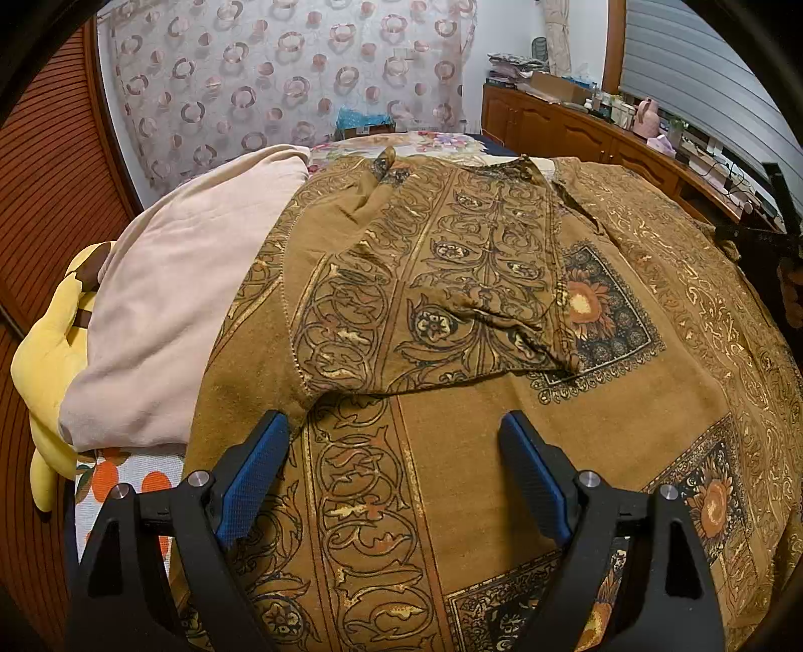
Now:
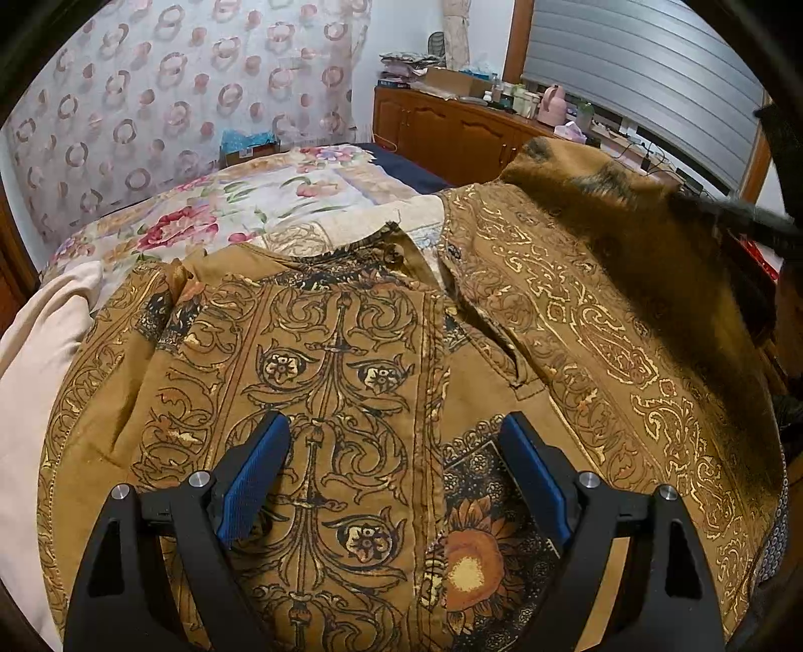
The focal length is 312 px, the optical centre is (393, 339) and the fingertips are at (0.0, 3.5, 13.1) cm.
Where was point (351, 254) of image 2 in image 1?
[501, 168]
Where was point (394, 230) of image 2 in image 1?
[526, 160]
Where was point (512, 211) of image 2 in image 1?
[601, 176]
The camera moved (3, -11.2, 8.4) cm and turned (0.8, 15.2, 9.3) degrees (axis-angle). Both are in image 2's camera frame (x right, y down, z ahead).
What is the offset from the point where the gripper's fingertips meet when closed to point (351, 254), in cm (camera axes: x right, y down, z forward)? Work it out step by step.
Match in image 1: (501, 168)
Lens distortion: too large to triangulate
Estimated depth ≈ 17.3 cm
Right of the camera ≈ -2.4 cm
Down from the camera ≈ -4.9 cm
Offset = (right, down, depth) - fingertips = (-2.4, -4.9, 17.3) - (0.0, 3.5, 13.1) = (-2.4, -8.4, 4.2) cm
Between the fingers? no
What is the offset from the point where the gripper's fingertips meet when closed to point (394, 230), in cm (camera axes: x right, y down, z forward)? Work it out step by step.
Match in image 1: (526, 160)
Lens distortion: too large to triangulate
Estimated depth ≈ 17.5 cm
Right of the camera ≈ 0.1 cm
Down from the camera ≈ -6.4 cm
Offset = (right, down, depth) - fingertips = (0.1, -6.4, 17.5) - (0.0, 3.5, 13.1) = (0.1, -9.9, 4.4) cm
Between the fingers? no
